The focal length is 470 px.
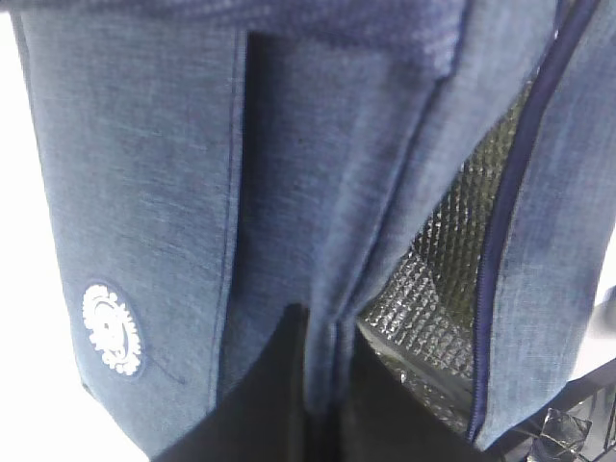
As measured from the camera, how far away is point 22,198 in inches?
8.43

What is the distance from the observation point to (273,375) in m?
0.09

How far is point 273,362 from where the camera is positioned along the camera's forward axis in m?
0.09

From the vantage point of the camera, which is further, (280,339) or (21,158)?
(21,158)

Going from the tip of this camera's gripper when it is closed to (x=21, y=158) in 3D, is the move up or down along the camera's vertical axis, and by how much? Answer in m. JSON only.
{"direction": "up", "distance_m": 0.060}

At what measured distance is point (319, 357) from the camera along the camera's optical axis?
0.09 m

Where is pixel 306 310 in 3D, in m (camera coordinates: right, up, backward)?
(0.000, -0.022, -0.111)

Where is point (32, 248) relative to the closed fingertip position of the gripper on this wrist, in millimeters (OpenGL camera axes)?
(-130, 20, -101)

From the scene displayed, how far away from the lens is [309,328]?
0.337 feet

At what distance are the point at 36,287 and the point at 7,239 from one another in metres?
0.03

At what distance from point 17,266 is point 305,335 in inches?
7.04

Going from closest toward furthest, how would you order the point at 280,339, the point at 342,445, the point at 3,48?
the point at 342,445, the point at 280,339, the point at 3,48

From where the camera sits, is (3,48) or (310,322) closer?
(310,322)

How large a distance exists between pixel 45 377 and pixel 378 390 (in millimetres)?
220

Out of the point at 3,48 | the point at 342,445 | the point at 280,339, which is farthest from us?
the point at 3,48

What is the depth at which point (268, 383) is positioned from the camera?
8.2 centimetres

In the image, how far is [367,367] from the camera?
88mm

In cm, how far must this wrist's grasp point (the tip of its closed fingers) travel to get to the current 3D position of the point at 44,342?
17.7

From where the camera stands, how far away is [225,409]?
2.93 inches

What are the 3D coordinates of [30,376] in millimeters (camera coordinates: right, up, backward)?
(-137, -79, -235)

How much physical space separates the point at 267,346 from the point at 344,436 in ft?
0.10

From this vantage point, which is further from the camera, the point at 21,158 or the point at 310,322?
the point at 21,158

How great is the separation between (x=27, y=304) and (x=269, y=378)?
0.624ft

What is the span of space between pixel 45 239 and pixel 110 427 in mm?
115

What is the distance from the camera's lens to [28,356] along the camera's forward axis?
23.2cm

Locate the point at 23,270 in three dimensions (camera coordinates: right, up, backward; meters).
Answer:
(-0.132, -0.026, -0.221)

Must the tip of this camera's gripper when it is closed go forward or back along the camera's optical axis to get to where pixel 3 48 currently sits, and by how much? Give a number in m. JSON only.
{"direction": "forward", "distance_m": 0.076}
